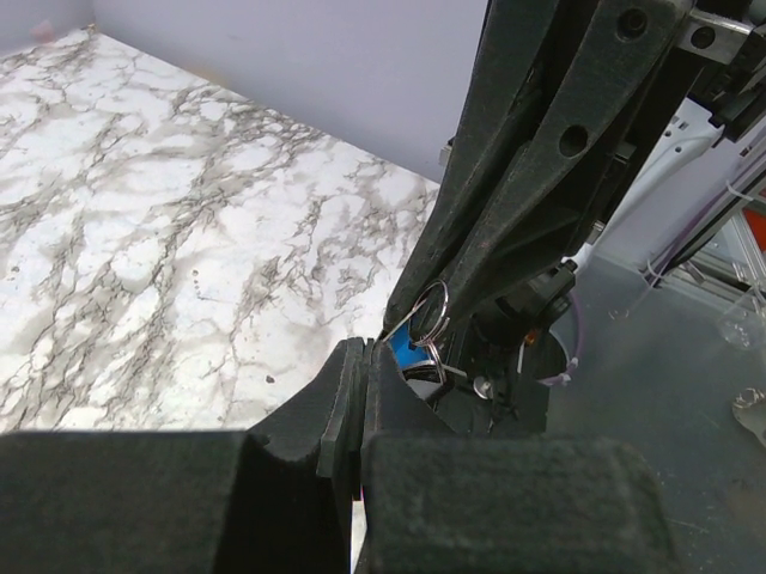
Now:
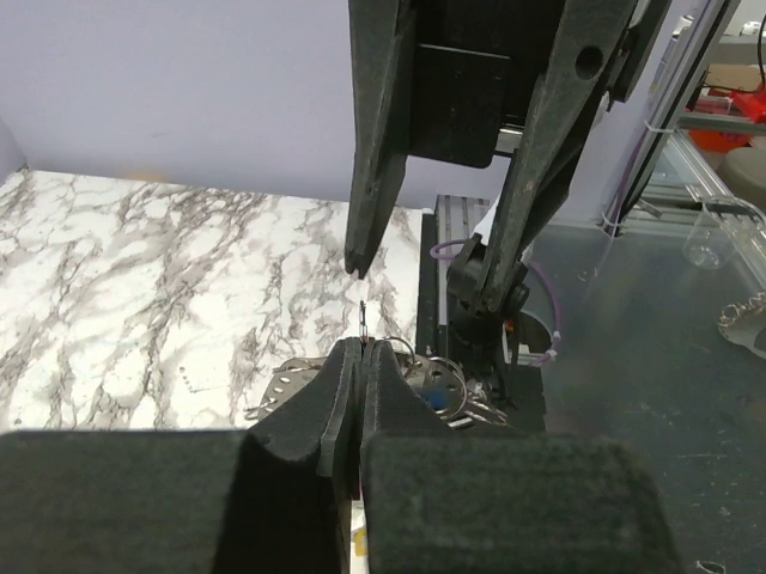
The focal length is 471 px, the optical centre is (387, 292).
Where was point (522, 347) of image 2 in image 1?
[535, 364]
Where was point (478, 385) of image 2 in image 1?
[485, 384]
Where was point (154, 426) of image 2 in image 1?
[152, 319]
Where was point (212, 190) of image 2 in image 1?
[272, 112]
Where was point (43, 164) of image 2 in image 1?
[111, 30]
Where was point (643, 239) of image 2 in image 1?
[679, 299]
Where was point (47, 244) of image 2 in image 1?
[93, 108]
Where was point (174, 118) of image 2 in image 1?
[258, 26]
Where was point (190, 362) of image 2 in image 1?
[205, 269]
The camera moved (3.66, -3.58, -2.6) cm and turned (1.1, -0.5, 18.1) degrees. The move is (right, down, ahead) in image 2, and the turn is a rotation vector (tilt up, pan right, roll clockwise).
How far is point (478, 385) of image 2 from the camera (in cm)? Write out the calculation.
Match in image 1: (485, 384)
Lens distortion: small
With the camera's turn undone = (485, 384) rotated by (-1.1, 0.5, -18.1) degrees = (515, 358)
Disparity in x = 515 - 478 = 37 px
Pixels from centre = 515 - 387 = 128 px
Depth = (focal length × move right - pixels from centre × move ahead) / disparity = (471 × 3.66 - 128 × (-2.6)) / 37 = (1723.86 - (-332.8)) / 37 = 2056.66 / 37 = 55.6 cm
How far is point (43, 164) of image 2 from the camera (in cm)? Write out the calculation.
Match in image 1: (111, 30)
Lens distortion: small
With the camera's turn undone = (111, 30) rotated by (-1.1, 0.5, -18.1) degrees = (54, 139)
Disparity in y = 139 - 164 = -25 px
Pixels from centre = 139 - 292 = -153 px
Depth = (focal length × move down - pixels from centre × move ahead) / disparity = (471 × (-3.58) - (-153) × (-2.6)) / (-25) = (-1686.18 - 397.8) / (-25) = -2083.98 / (-25) = 83.4 cm
